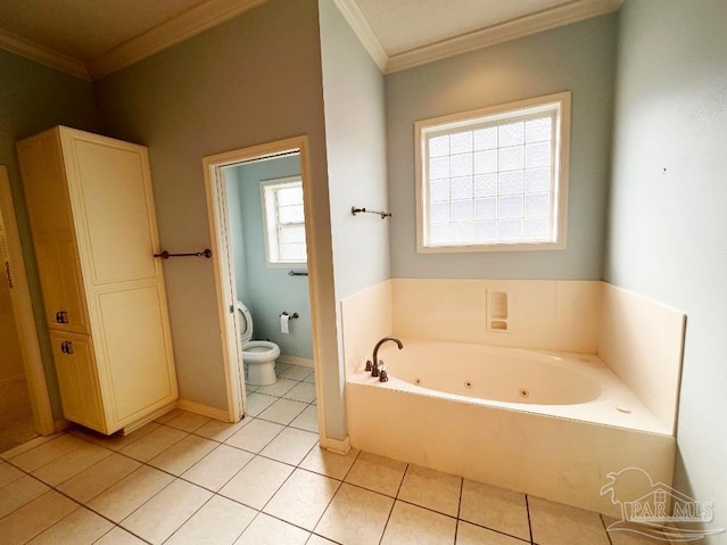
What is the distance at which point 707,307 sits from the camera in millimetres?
1023

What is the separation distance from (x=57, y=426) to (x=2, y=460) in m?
0.28

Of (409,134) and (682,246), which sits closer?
(682,246)

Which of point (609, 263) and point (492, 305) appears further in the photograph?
point (492, 305)

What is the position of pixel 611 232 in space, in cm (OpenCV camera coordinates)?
(159, -25, 179)

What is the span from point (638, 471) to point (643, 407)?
31cm

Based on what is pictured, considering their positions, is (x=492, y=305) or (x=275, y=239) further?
(x=275, y=239)

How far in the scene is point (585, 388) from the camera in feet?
5.64

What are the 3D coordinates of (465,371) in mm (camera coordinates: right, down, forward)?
(802, 775, 2195)

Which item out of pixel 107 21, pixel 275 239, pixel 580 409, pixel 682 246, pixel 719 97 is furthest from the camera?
pixel 275 239

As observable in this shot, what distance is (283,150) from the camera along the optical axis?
162cm

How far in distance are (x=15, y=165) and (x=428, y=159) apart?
286 centimetres

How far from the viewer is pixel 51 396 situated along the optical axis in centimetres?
199

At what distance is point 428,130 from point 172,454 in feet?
9.54

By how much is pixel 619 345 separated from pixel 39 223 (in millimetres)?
3723

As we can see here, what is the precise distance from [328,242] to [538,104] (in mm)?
1736

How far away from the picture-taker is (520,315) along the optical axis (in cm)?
213

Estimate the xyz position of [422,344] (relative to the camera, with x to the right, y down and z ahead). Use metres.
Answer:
(0.49, 0.59, 2.32)

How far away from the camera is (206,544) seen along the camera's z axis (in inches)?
47.8

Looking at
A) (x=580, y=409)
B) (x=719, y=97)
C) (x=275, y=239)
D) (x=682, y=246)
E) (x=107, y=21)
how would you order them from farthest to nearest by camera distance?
(x=275, y=239), (x=107, y=21), (x=580, y=409), (x=682, y=246), (x=719, y=97)

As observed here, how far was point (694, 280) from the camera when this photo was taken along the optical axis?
1.09 meters

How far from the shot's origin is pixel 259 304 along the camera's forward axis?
10.4ft

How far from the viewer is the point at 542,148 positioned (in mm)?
2018
